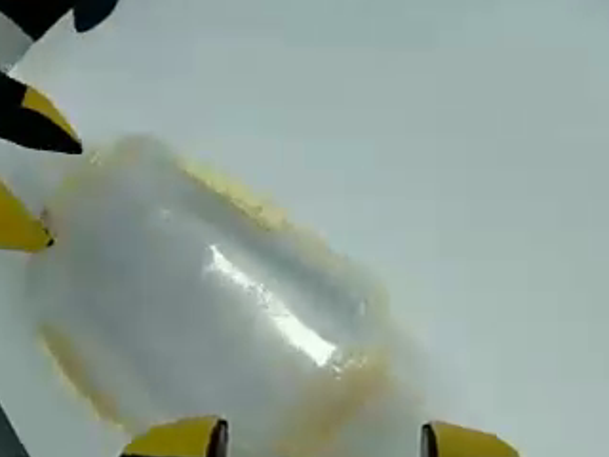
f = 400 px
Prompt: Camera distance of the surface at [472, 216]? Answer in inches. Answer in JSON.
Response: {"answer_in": 8.6}

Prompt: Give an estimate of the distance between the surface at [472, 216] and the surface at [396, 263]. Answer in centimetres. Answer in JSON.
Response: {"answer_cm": 5.4}

